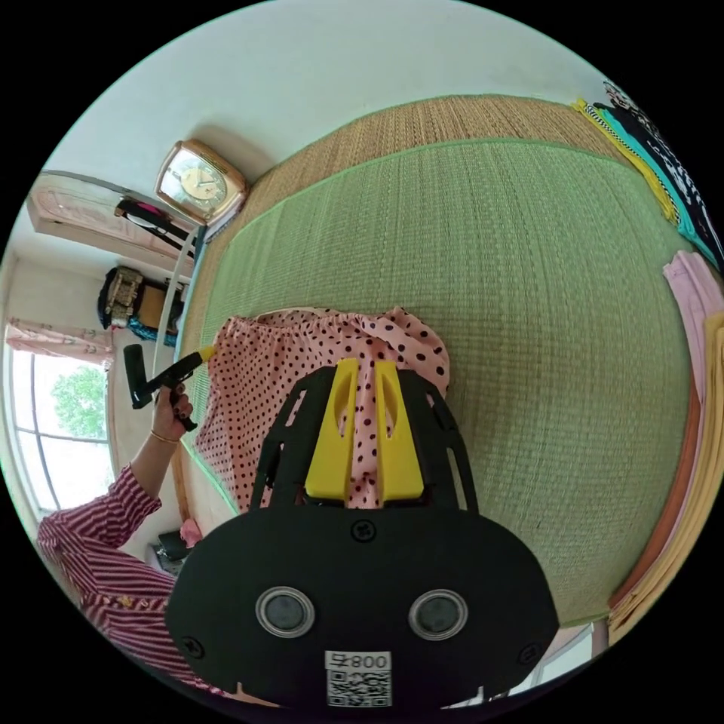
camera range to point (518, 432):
7 in
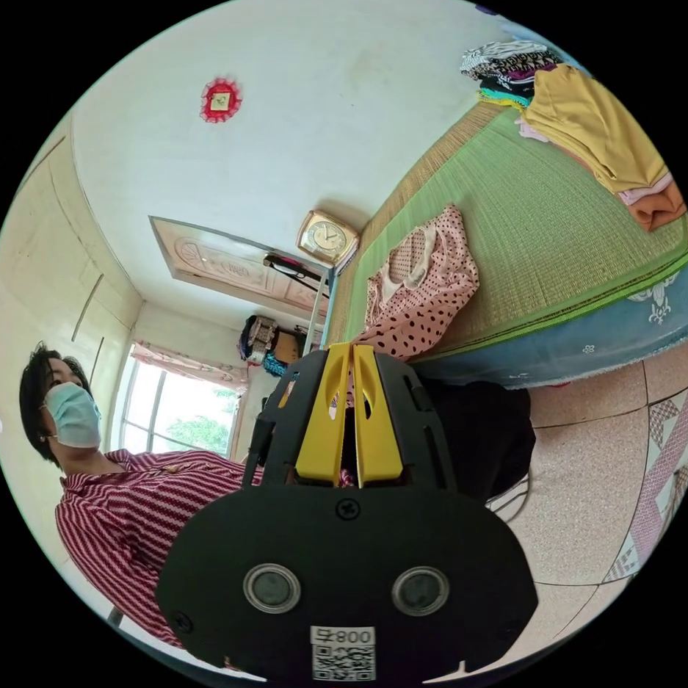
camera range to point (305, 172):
37 in
